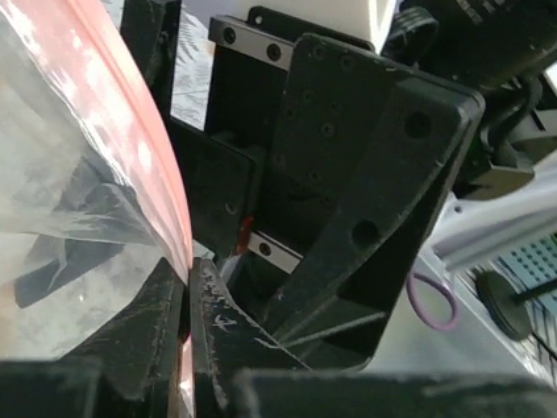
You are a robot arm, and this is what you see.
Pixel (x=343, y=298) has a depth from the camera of 19.4 cm.
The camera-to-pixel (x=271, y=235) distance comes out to 22.5 cm.
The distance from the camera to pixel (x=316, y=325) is 18.4 cm.
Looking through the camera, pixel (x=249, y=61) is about 20.7 cm away.
